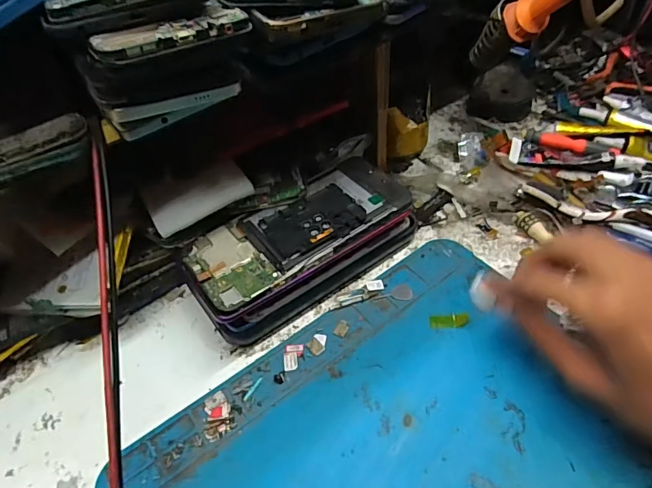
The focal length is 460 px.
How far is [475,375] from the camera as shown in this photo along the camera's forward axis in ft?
0.956

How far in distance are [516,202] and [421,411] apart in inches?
8.18

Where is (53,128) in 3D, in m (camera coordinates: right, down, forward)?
(-0.141, -0.060, 0.236)

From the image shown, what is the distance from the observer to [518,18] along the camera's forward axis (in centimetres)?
36.7

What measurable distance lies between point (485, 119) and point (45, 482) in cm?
47.9

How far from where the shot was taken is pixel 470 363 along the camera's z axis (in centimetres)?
29.7

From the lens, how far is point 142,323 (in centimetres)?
34.0

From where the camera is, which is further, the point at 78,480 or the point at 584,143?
the point at 584,143

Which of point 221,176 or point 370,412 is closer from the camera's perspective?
point 370,412

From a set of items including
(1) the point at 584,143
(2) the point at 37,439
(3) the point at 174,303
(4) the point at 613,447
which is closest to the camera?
(4) the point at 613,447

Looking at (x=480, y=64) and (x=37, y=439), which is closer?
(x=37, y=439)

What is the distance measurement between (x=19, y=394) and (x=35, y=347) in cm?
3.2

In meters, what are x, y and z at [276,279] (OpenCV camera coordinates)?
(-0.032, 0.022, 0.292)

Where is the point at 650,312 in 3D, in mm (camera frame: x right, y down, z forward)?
(142, 30, 199)

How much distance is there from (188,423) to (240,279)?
94mm

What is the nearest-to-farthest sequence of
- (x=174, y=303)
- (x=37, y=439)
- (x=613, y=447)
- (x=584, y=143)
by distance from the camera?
(x=613, y=447)
(x=37, y=439)
(x=174, y=303)
(x=584, y=143)

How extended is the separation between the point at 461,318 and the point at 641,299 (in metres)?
0.126

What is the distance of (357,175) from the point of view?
35.3 centimetres

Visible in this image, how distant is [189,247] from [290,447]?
148 mm

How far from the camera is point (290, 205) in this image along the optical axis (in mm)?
329

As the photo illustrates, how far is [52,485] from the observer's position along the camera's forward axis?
0.270 m

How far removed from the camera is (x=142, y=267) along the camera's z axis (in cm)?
33.7

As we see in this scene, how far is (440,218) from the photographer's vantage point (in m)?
0.390
